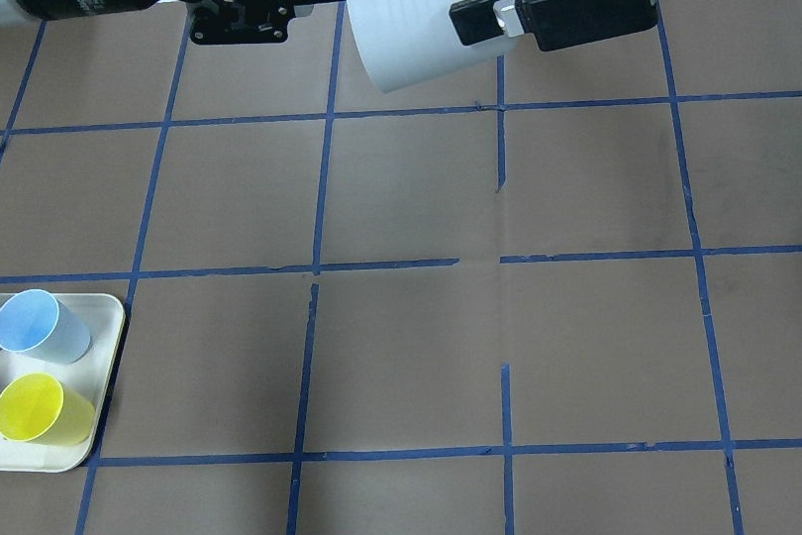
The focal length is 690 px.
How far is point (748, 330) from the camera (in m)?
0.832
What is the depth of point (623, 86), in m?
0.985
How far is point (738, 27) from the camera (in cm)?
101.9
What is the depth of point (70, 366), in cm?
85.1
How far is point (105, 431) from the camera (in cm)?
82.1
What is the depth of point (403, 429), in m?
0.800
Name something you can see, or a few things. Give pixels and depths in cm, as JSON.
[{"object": "yellow plastic cup", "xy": [33, 407], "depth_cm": 80.0}, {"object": "blue cup near yellow", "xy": [30, 320], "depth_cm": 83.8}]
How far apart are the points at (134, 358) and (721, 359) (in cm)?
71.8
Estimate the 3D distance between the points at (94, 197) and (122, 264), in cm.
12.2
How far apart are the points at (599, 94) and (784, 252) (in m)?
0.333
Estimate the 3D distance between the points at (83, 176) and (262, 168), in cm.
26.2
